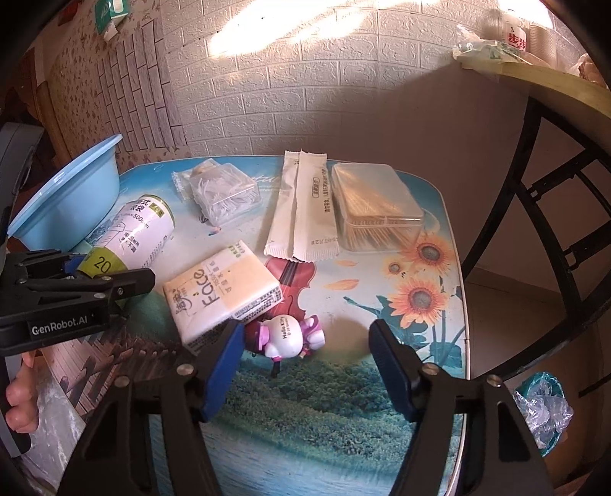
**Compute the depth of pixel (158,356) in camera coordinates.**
11.6 centimeters

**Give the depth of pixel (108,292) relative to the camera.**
10.6 centimeters

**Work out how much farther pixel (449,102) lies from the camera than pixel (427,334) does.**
27.0 centimeters

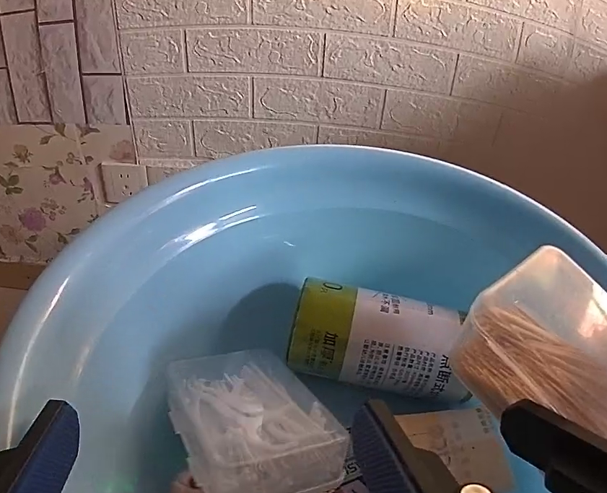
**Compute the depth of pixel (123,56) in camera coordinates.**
59.7 centimeters

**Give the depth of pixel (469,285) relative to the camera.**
22.2 centimeters

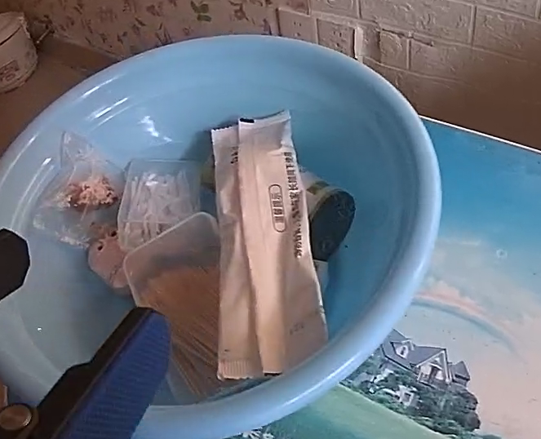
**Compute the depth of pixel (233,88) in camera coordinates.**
33.0 centimeters

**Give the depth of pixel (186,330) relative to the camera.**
26.4 centimeters

